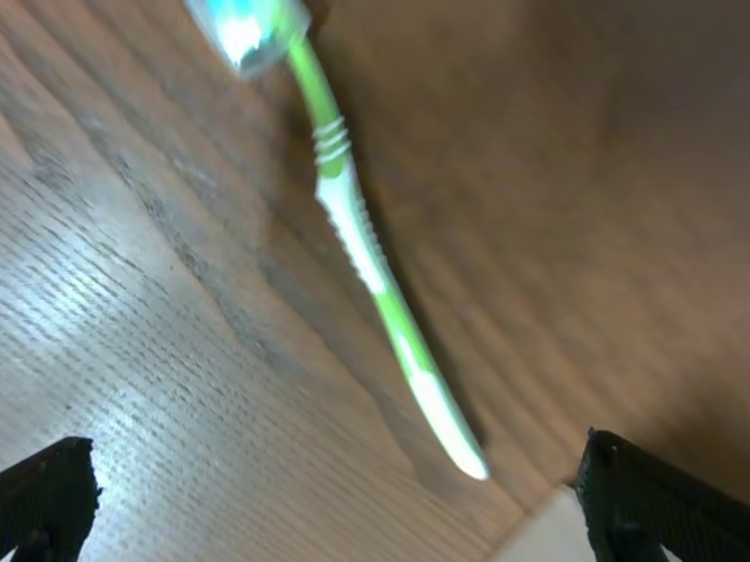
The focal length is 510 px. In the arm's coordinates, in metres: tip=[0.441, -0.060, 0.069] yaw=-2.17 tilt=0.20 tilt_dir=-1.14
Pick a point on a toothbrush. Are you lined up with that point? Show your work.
Toothbrush: pixel (255, 28)
Going straight down, the gripper lands at: (302, 320)
Offset right in the picture ≈ -0.012 m
Offset up in the picture ≈ 0.085 m
Picture right, in the arm's axes = (cos(yaw), sin(yaw)) = (cos(-2.17), sin(-2.17)) = (-0.564, -0.826)
Picture up, in the arm's axes = (-sin(yaw), cos(yaw)) = (0.826, -0.564)
Move = offset right × picture right + offset up × picture up = -0.012 × (-0.564, -0.826) + 0.085 × (0.826, -0.564) = (0.077, -0.038) m
Goal = tip + move = (0.441, -0.060) + (0.077, -0.038) = (0.518, -0.098) m
Distance to move = √(0.077² + (-0.038)²) = 0.086 m
Lined up (within 0.02 m)? 0.086 ≥ 0.02, so no
